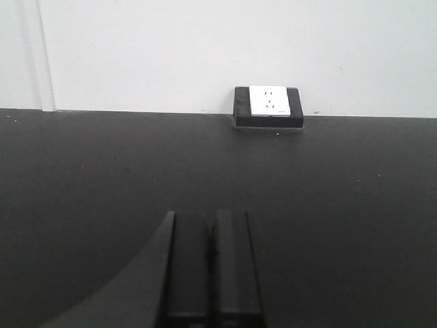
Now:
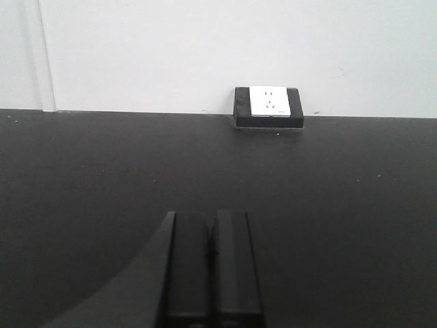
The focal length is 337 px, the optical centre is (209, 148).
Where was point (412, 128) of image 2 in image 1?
[412, 128]
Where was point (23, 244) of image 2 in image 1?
[22, 244]
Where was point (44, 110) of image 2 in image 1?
[44, 110]
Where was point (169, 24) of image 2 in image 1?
[169, 24]
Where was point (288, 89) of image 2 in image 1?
[288, 88]
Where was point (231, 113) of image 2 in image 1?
[230, 112]
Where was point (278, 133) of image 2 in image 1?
[277, 133]
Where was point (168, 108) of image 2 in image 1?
[168, 108]
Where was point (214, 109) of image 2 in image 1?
[214, 109]
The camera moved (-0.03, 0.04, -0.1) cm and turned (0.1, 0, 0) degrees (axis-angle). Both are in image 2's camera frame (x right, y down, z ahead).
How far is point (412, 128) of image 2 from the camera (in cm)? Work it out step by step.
In image 1: (412, 128)
Lens distortion: small
Without the rotation = (412, 128) rotated by (-0.1, 0, 0) degrees = (412, 129)
Parallax in y = 129 - 128 = 1 px, too small to triangulate
Estimated depth ~ 76.4 cm
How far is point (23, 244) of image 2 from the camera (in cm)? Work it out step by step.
In image 1: (22, 244)
Lens distortion: small
Without the rotation = (22, 244) rotated by (-0.1, 0, 0) degrees = (22, 245)
Parallax in x = 22 - 23 = -1 px, too small to triangulate
Estimated depth ~ 37.7 cm
